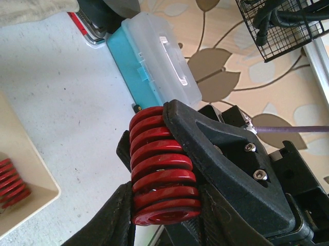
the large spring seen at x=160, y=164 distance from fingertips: 2 cm
